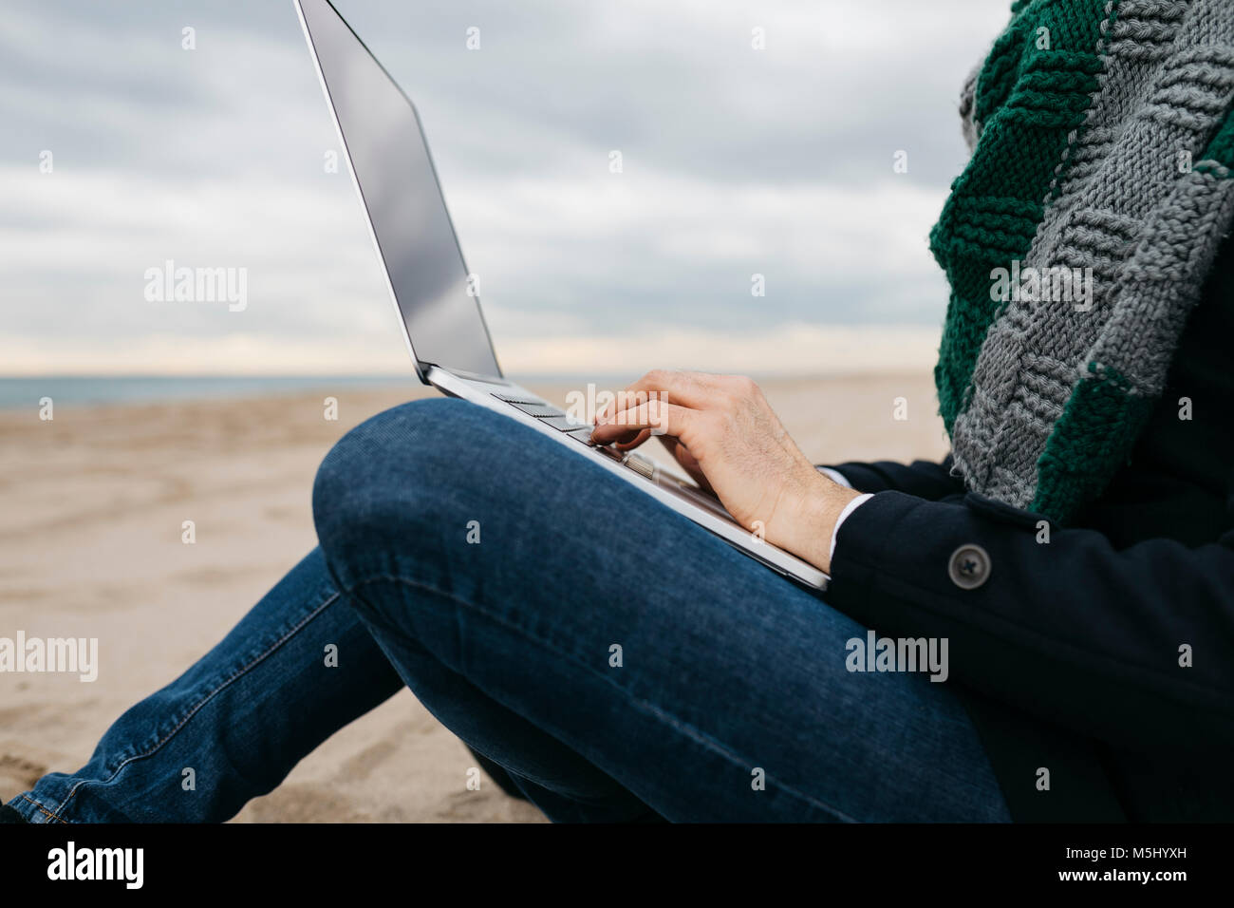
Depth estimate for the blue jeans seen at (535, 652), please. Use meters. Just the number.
0.624
